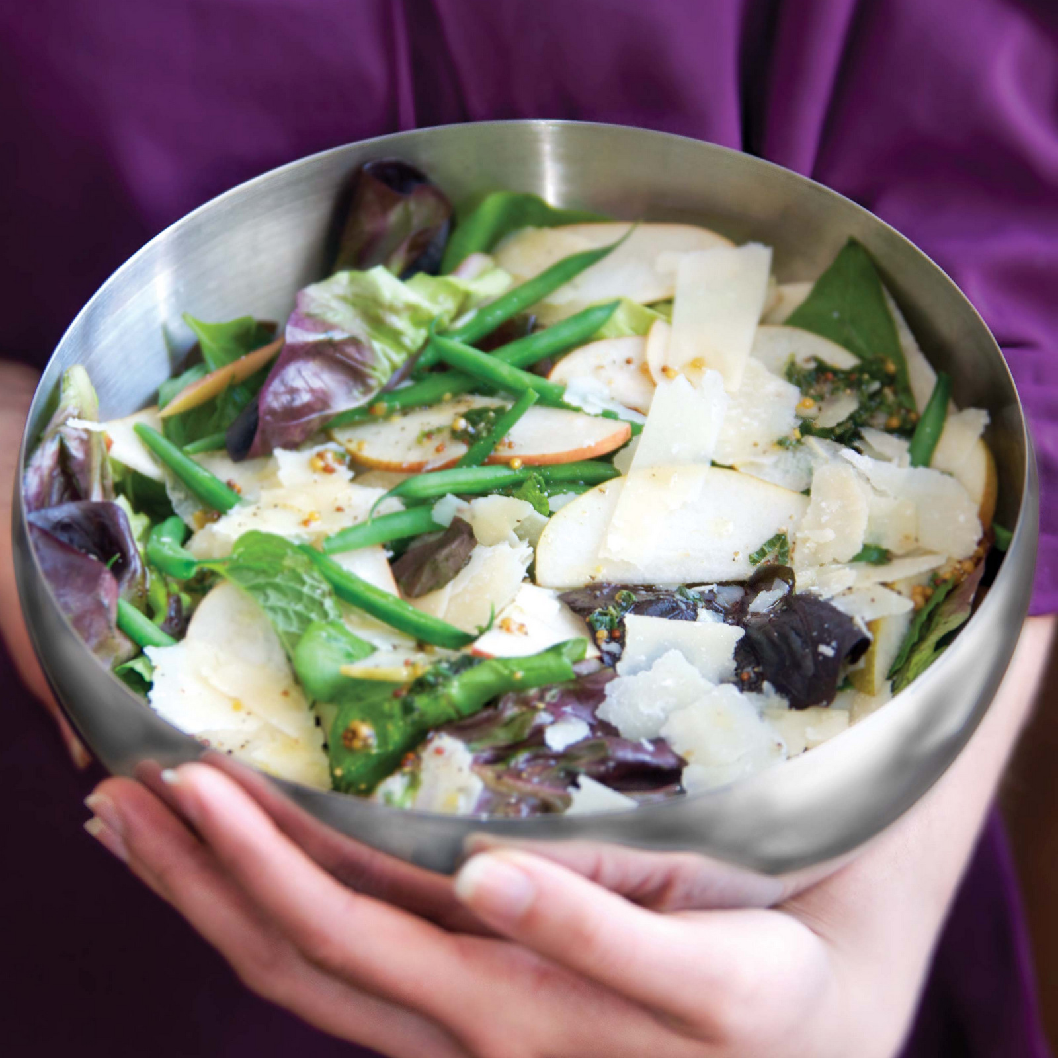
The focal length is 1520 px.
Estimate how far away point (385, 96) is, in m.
0.330
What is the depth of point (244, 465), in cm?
31.1
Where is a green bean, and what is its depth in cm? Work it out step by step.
Position in the image: (505, 354)
Endpoints: (327, 428), (619, 303)
Apparent size = sqrt((619 - 327)^2 + (428 - 303)^2) = 318 px
Physical size ≈ 6.7 cm
Distance = focal length * physical size / apparent size = 1520 * 6.7 / 318 = 32.0 cm
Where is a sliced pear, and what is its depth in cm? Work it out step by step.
Position in the image: (444, 451)
Endpoints: (336, 440), (629, 432)
Apparent size = sqrt((629 - 336)^2 + (440 - 432)^2) = 293 px
Physical size ≈ 6.0 cm
Distance = focal length * physical size / apparent size = 1520 * 6.0 / 293 = 31.1 cm
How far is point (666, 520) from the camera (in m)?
0.288
